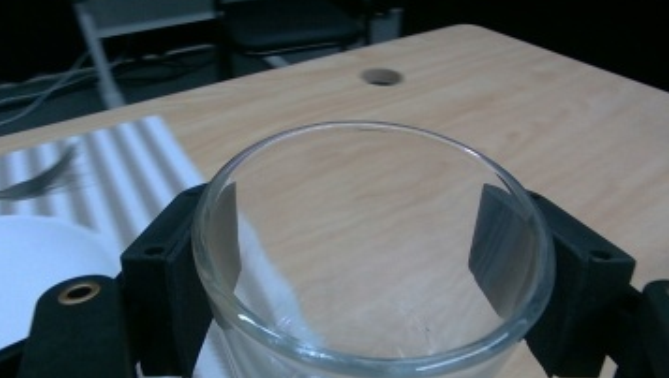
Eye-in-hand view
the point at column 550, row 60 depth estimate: 52.0 cm
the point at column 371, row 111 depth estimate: 41.0 cm
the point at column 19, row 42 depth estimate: 155.3 cm
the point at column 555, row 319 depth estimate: 7.7 cm
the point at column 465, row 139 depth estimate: 37.4 cm
